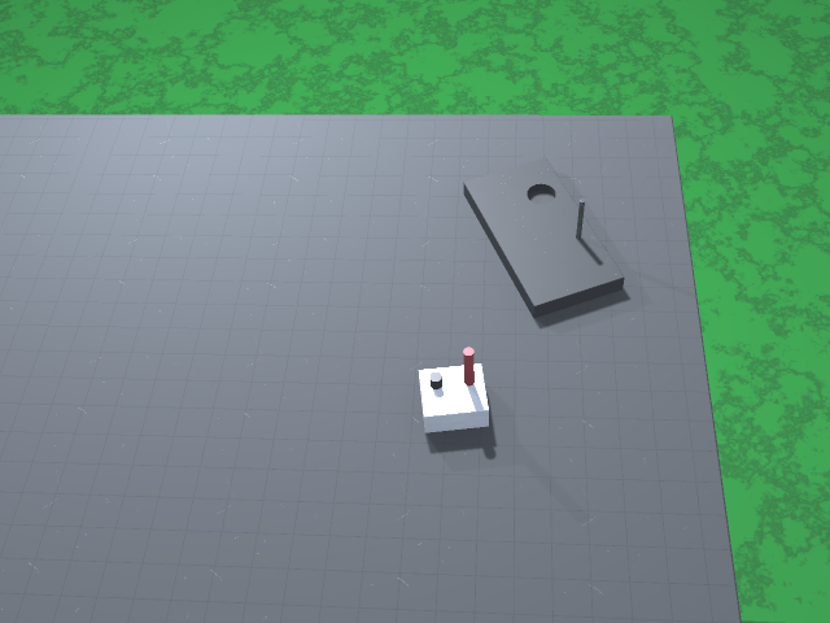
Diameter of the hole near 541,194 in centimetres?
3.2
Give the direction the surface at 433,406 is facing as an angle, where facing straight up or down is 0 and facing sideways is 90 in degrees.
0
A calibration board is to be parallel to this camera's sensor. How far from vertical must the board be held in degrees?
51
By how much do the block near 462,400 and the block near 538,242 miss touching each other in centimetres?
9.4
